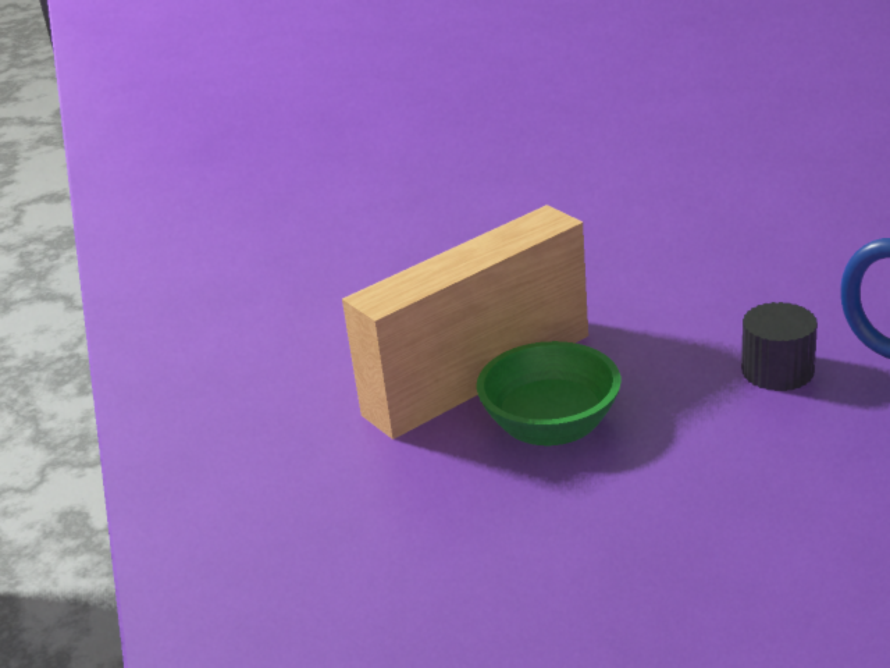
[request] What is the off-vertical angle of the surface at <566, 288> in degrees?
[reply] 0
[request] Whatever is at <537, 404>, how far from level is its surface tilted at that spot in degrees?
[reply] 0
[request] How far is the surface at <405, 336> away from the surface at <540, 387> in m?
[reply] 0.086
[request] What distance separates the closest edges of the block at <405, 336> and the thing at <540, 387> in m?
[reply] 0.005
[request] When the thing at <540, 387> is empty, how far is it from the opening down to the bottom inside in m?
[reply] 0.017
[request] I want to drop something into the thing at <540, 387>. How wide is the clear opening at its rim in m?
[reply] 0.067
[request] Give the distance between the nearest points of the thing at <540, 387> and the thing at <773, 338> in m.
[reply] 0.069
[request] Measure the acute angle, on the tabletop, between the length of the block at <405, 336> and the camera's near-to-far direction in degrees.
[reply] 57
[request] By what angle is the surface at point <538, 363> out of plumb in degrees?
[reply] 26
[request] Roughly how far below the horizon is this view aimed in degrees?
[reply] 32
